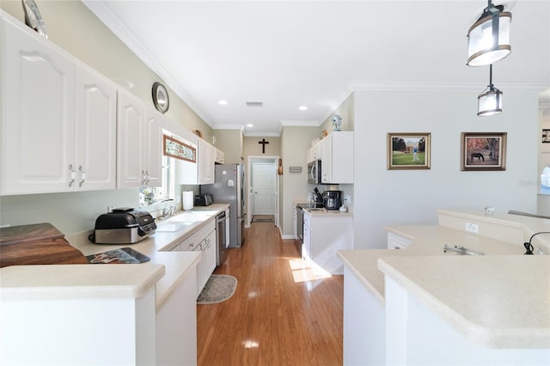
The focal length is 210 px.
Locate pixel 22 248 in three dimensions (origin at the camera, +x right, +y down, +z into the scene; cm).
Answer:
(-107, 28, 91)

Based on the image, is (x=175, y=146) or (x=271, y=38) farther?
(x=175, y=146)

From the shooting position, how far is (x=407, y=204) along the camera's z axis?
9.95 feet

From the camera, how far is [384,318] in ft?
3.08

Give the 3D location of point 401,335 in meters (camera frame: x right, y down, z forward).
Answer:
(0.41, 0.49, 0.68)

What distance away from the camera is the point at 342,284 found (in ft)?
9.23

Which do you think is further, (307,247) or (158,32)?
(307,247)

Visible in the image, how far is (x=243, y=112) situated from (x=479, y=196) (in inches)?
163

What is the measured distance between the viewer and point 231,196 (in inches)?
171

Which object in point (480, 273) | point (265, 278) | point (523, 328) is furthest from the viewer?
point (265, 278)

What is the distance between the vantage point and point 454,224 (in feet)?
6.75

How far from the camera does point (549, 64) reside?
2.47 m

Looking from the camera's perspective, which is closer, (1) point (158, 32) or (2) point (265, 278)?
(1) point (158, 32)

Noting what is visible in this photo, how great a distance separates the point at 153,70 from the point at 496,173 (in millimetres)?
4773

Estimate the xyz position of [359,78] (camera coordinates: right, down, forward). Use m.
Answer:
(1.13, -1.39, 2.84)

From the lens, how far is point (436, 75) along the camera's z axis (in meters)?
2.73

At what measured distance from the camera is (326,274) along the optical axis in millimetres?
3113

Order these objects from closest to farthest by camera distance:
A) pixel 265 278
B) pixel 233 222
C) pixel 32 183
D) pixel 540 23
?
pixel 32 183, pixel 540 23, pixel 265 278, pixel 233 222

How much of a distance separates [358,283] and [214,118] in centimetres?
449

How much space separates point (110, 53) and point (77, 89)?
990 mm

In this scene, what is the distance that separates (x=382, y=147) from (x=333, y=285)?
2.02 m

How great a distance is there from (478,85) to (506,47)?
2.64 metres

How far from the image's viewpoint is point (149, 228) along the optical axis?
1.84 meters
